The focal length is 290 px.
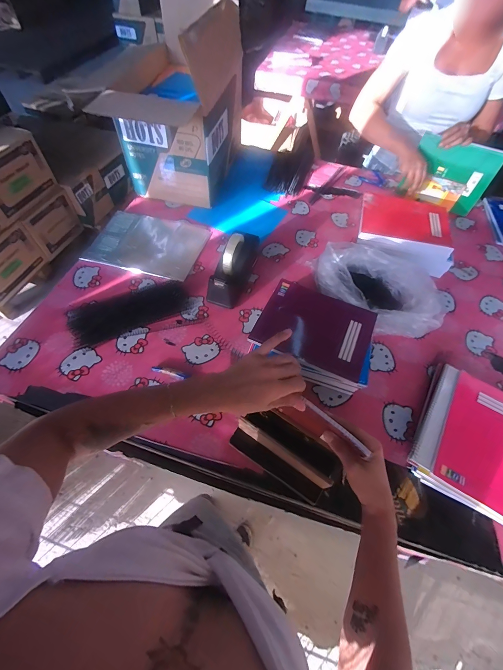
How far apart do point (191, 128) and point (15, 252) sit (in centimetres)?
149.7

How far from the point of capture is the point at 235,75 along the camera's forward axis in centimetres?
98.1

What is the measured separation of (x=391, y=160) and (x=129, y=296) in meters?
1.158

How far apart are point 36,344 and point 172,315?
319 mm

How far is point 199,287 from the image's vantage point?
803 mm

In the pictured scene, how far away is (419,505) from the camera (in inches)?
21.72

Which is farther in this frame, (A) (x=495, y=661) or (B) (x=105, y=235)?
(A) (x=495, y=661)

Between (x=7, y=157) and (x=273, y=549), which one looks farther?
(x=7, y=157)

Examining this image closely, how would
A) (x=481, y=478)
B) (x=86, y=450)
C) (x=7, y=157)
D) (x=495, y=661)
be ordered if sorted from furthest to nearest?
(x=7, y=157), (x=495, y=661), (x=481, y=478), (x=86, y=450)

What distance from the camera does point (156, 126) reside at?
2.713ft

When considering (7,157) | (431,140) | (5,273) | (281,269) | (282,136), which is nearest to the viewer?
(281,269)

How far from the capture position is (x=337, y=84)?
70.74 inches

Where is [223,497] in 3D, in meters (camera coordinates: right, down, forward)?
(-0.127, 0.737, 1.318)

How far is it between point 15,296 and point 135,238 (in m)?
1.379

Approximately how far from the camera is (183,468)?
595mm

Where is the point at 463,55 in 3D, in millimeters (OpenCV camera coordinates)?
(666, -879, 912)

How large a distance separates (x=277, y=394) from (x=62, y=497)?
1402 millimetres

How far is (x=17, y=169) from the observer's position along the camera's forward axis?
1.575m

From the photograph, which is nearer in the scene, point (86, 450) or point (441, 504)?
point (86, 450)

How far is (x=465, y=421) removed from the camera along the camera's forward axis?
0.595 m

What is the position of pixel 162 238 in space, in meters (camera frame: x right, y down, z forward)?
(-0.285, -0.307, 0.924)

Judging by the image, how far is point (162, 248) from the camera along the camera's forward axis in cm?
90.2

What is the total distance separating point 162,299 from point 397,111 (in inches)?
41.52
